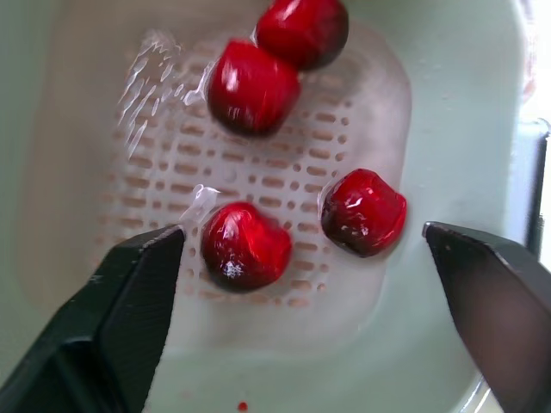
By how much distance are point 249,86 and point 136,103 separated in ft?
0.15

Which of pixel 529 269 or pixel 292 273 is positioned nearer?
pixel 529 269

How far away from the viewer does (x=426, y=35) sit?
10.9cm

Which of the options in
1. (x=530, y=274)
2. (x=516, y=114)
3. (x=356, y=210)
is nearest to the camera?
(x=530, y=274)

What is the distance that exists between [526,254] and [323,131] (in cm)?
8.0

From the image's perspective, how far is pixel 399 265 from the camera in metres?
0.12

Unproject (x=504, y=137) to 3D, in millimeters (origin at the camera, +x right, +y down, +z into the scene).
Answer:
(63, -19, 92)

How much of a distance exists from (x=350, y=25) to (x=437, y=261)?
87 mm

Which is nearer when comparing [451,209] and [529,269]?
[529,269]

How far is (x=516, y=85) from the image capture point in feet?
0.29

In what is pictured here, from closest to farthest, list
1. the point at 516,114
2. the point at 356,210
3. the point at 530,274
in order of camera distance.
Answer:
the point at 530,274 < the point at 516,114 < the point at 356,210

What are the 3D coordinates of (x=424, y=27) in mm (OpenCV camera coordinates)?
(48, -58, 107)

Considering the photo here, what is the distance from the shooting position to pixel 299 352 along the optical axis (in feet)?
0.41

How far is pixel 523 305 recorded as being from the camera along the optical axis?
62 mm

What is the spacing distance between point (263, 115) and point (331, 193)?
3.8 centimetres

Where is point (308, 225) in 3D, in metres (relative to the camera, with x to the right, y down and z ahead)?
(0.013, 0.007, 0.130)

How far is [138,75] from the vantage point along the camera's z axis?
12.0 cm

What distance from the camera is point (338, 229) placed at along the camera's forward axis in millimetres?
119

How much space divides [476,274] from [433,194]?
4.2 cm

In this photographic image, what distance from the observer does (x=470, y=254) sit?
0.257 feet

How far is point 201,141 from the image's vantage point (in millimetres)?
124

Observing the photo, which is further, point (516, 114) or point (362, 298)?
point (362, 298)

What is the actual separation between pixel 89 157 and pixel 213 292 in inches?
2.62
